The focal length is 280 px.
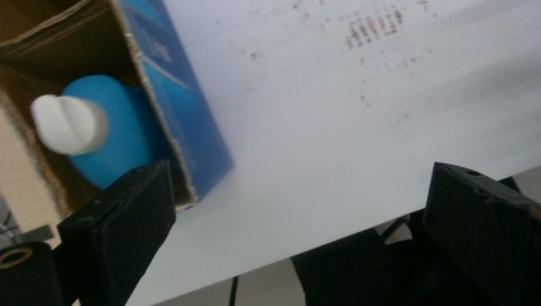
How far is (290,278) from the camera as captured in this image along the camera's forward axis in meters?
1.070

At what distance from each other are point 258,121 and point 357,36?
0.525ft

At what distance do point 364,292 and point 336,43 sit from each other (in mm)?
387

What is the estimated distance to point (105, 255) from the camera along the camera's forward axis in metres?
0.061

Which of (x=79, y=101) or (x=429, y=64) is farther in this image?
(x=429, y=64)

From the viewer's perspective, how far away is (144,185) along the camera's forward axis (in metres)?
0.078

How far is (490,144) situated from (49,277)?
0.443m

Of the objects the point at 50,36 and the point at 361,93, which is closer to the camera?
the point at 50,36

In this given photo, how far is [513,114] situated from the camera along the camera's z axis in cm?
34.8

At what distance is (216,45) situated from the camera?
1.109ft

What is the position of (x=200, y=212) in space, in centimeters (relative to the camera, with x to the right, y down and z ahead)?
(-9.2, 7.8, 36.5)

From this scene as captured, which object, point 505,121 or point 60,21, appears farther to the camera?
point 505,121

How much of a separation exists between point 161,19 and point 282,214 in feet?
0.871

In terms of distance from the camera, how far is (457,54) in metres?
0.339

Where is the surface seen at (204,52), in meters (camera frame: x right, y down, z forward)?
(-0.081, -0.123, 0.339)

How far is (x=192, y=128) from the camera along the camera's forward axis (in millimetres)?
239

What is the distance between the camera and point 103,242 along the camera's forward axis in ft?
0.198

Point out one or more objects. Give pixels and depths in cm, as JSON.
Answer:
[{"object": "blue bottle", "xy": [109, 135], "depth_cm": 17.4}, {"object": "white cap", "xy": [68, 124], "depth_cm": 15.1}]
